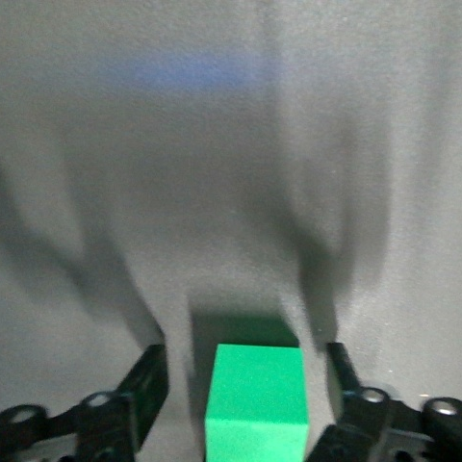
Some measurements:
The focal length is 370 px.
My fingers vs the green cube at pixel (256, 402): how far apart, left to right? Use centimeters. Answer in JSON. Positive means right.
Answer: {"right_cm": 0.6}
